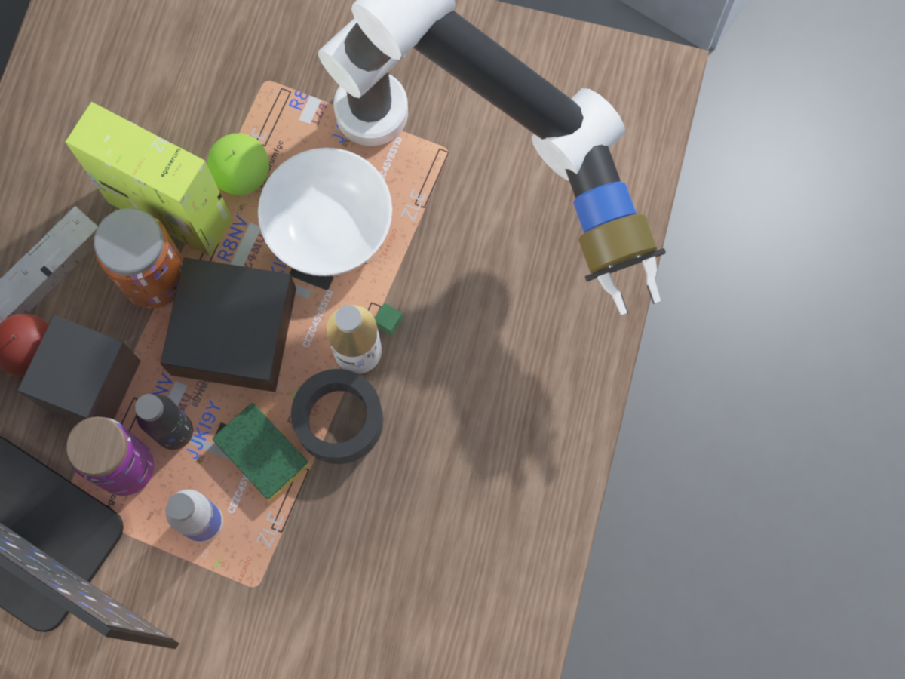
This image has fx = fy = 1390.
Calculate the distance from the box at pixel x=151, y=177 to the cube at pixel x=388, y=319.
The distance from the box at pixel x=151, y=177 to the cube at pixel x=388, y=319 is 0.35 meters.

Calculate the distance from the surface at x=33, y=539 to the bottle at pixel x=164, y=421.
The distance from the surface at x=33, y=539 to the bottle at pixel x=164, y=421 is 0.24 meters.

Calculate the distance from the surface at x=775, y=354 to the surface at x=270, y=370.
The distance from the surface at x=775, y=354 to the surface at x=270, y=370 is 1.07 meters.

Calculate the distance from the surface at x=166, y=297 to the surface at x=566, y=576.
The distance from the surface at x=166, y=297 to the surface at x=566, y=576 is 0.61 meters.

